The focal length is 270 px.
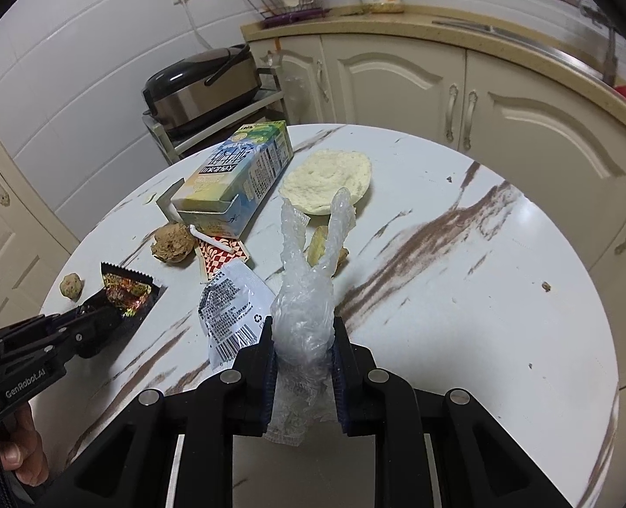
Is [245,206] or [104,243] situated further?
[104,243]

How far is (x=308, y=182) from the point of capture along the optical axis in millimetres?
181

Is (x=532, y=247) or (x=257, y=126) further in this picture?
(x=257, y=126)

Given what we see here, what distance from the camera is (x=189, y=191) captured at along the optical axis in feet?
0.568

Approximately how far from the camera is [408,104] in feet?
1.793

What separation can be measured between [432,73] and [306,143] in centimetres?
40.9

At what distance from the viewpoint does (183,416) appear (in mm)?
62

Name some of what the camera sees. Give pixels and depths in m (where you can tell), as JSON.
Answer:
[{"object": "crumpled clear plastic glove", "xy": [304, 299]}, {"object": "drink carton", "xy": [234, 177], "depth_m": 0.174}, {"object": "round table", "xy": [478, 308], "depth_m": 0.132}]

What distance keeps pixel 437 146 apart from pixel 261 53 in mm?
914

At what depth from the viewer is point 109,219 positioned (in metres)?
0.272

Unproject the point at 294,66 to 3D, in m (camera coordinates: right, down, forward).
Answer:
(-0.056, -0.628, 0.743)

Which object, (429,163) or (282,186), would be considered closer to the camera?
(282,186)

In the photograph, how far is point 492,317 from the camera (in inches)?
4.98

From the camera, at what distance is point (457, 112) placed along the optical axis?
45.7 cm

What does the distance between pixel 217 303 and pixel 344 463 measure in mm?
112

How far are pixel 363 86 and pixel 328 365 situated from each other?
0.722 m

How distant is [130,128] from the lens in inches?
29.26

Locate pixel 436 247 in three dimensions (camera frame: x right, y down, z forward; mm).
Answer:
(81, -5, 163)
